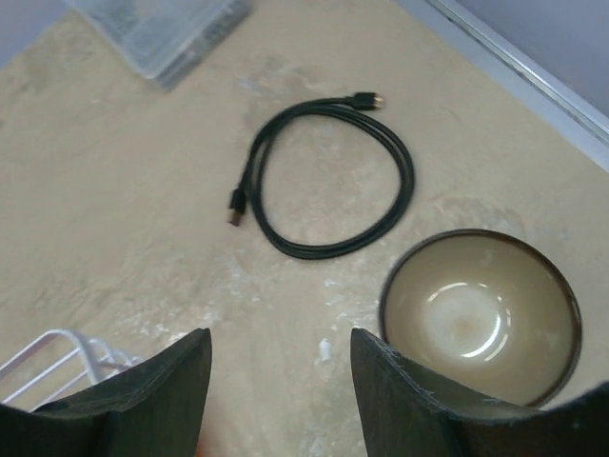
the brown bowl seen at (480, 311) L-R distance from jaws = Right 6in.
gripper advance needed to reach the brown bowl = 4in.
